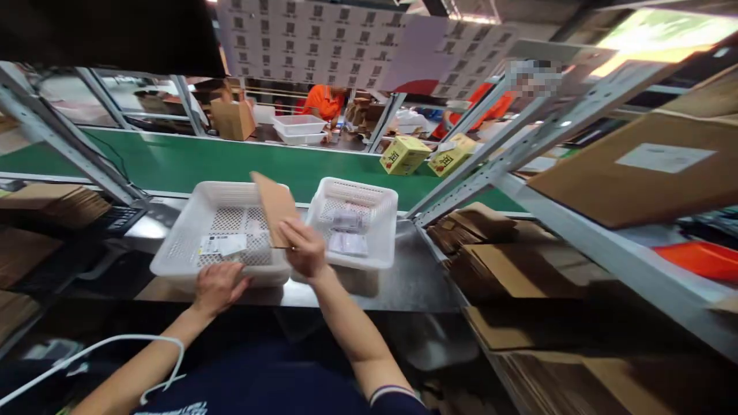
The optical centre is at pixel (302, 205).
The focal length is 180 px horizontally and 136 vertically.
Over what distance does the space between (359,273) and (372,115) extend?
2013mm

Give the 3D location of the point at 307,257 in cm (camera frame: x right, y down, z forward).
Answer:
(0.9, 11.6, 30.6)

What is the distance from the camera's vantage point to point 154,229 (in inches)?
33.91

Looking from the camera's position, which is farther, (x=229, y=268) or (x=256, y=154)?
(x=256, y=154)

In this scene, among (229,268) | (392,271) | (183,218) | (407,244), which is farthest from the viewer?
(407,244)

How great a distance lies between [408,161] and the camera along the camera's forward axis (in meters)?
1.22

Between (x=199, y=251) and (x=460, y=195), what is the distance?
3.339ft

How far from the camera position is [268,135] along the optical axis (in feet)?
9.41

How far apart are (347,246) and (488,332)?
1.818 ft

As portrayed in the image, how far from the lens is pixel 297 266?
0.32 meters

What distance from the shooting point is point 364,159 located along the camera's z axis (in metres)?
1.52

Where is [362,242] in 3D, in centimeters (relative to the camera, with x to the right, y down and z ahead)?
(22.9, 18.4, 69.5)

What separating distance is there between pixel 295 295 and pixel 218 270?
39.5 cm

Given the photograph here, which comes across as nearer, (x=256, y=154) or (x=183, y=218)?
(x=183, y=218)

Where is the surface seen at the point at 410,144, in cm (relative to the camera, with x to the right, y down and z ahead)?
(72.1, -53.8, 121.1)

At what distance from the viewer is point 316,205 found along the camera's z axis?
2.364 ft

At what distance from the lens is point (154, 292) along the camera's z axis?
1.954 ft

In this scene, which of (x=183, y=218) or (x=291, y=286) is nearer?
(x=183, y=218)

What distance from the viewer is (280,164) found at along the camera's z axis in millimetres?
1859

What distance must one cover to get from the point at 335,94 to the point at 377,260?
198.2 centimetres

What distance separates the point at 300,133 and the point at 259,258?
4.504 feet

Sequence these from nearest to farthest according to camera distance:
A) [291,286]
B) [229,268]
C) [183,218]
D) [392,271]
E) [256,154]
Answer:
[229,268] < [183,218] < [291,286] < [392,271] < [256,154]

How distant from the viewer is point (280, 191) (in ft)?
1.31
